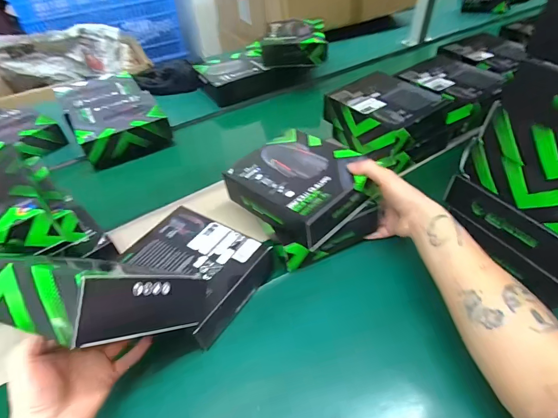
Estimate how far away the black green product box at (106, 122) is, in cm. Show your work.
Edge pixels: (72, 132), (156, 101)
Physical size ≈ 21.4 cm
Size in pixels = √((156 - 72)² + (132 - 101)²) = 90 px
Focal length ≈ 340 px
Depth = focal length · physical size / size in pixels = 340 · 21.4 / 90 = 80.8 cm
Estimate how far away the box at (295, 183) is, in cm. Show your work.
Edge pixels: (262, 220), (345, 146)
Physical size ≈ 16.9 cm
Size in pixels = √((345 - 262)² + (220 - 146)²) = 111 px
Depth = focal length · physical size / size in pixels = 340 · 16.9 / 111 = 51.8 cm
